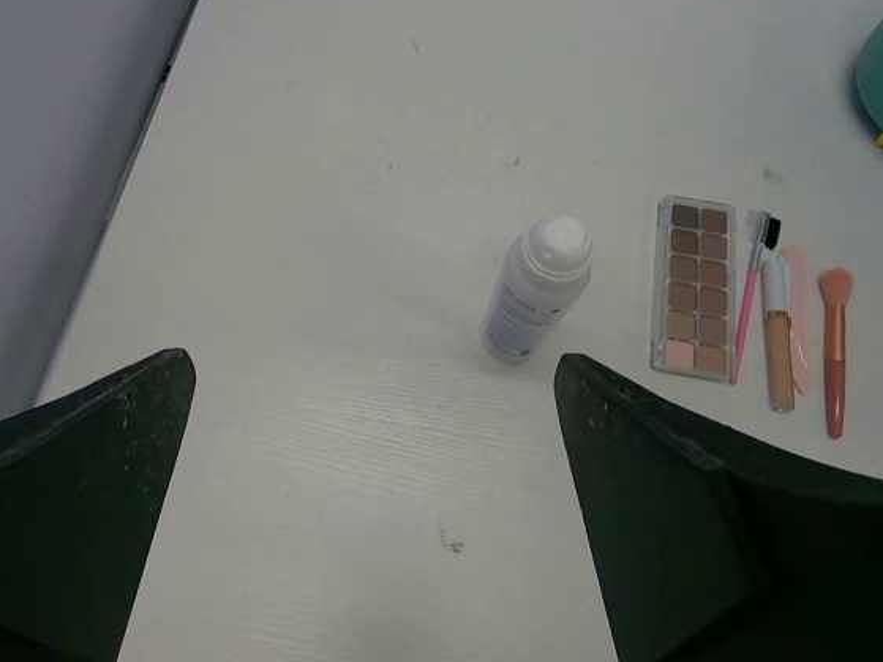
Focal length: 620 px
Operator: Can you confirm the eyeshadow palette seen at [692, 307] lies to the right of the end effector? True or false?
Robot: True.
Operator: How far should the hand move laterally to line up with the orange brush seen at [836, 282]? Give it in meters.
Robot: Roughly 0.311 meters to the right for the orange brush seen at [836, 282].
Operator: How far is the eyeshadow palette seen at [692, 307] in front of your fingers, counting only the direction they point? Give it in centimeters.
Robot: It's 18.0 centimeters.
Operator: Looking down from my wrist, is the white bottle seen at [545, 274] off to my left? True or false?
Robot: False.
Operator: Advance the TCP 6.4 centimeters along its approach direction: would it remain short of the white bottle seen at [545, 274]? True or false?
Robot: True.
